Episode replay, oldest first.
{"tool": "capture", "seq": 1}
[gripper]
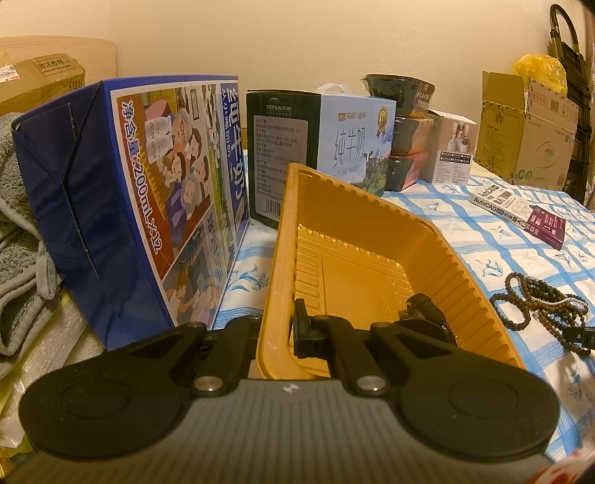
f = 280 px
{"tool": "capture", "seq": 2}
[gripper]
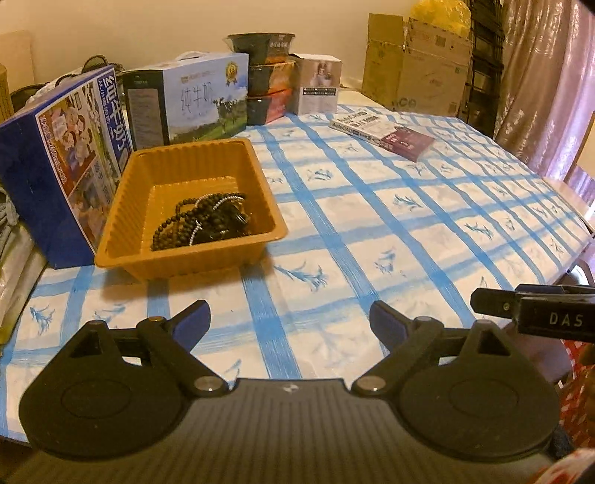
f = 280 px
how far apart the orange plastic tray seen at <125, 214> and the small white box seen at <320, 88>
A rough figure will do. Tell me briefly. It's about 66 centimeters.
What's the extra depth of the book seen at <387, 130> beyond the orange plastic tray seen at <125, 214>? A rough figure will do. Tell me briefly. 37 centimeters behind.
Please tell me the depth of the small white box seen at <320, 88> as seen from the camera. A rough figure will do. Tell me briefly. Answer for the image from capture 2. About 74 centimeters.
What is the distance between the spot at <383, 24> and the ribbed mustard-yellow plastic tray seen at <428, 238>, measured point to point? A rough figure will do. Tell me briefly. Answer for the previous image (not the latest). They're about 111 centimeters apart.
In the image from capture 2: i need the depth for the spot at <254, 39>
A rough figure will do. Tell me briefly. Approximately 53 centimeters.
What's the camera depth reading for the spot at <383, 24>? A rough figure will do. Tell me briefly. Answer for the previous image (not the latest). 90 centimeters from the camera.
